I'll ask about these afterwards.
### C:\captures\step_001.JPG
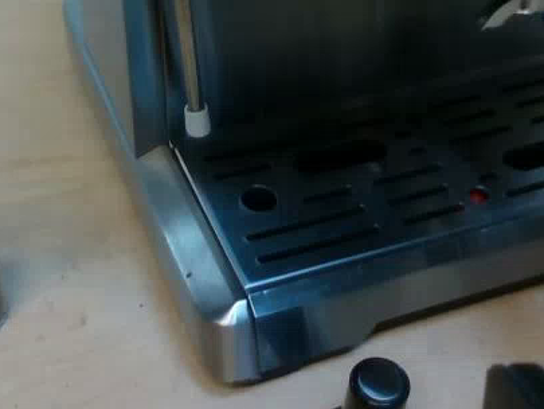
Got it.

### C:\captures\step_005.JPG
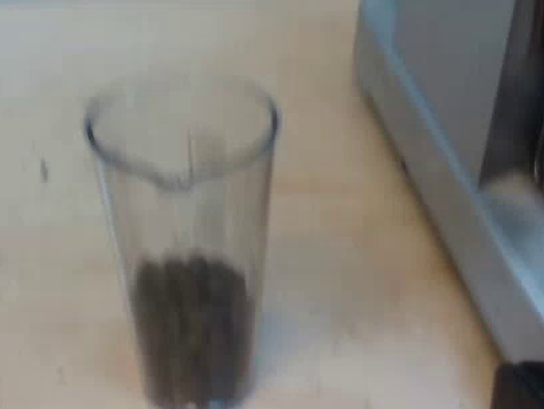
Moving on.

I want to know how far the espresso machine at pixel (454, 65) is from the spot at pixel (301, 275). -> About 10.0 cm
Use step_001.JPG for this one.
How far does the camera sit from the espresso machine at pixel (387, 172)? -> About 44.2 cm
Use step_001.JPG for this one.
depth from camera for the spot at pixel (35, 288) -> About 44.2 cm
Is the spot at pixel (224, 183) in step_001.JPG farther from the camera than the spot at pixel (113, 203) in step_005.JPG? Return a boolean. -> True
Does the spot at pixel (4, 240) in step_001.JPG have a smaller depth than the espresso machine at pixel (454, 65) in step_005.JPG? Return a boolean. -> False
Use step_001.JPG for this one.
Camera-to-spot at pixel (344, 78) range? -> About 47.1 cm
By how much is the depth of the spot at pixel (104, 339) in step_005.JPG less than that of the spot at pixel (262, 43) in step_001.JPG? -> 12.8 cm
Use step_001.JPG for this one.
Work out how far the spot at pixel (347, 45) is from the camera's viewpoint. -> About 45.6 cm
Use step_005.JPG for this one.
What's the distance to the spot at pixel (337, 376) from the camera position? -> About 29.2 cm
